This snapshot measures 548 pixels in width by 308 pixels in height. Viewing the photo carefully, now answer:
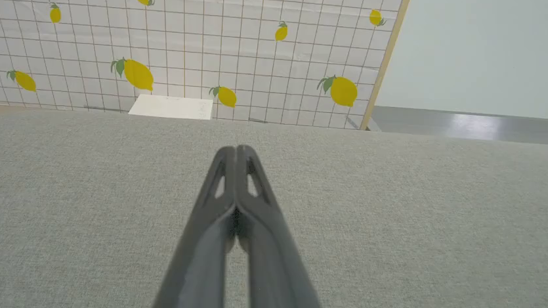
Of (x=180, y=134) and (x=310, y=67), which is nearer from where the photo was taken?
(x=180, y=134)

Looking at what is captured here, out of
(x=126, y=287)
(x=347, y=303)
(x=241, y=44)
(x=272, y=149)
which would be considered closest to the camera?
(x=126, y=287)

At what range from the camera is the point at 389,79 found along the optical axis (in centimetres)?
112.4

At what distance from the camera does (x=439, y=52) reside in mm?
1088

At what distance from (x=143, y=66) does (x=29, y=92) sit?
367 millimetres

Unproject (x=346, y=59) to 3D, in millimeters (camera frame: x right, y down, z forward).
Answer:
(189, -254, 882)

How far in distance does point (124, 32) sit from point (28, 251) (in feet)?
2.307

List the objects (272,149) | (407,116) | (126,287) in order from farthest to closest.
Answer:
1. (407,116)
2. (272,149)
3. (126,287)

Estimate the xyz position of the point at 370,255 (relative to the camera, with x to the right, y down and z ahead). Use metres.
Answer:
(0.074, 0.079, 0.271)

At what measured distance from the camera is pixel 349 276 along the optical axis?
9.91 inches

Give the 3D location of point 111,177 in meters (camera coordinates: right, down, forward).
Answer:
(-0.158, 0.023, 0.296)

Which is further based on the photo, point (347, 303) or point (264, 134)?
point (264, 134)

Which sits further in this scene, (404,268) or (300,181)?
(300,181)

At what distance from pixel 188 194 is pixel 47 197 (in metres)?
0.128

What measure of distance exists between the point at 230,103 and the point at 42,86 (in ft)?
1.813

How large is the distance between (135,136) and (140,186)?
0.096m

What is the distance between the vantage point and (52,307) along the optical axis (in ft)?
0.629

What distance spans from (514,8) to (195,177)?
1165 mm

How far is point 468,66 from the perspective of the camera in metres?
1.128

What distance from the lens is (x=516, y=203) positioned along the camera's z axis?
359 mm

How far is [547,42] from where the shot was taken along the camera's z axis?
110.7 centimetres

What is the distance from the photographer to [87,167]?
303 millimetres

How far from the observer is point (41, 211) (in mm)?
250
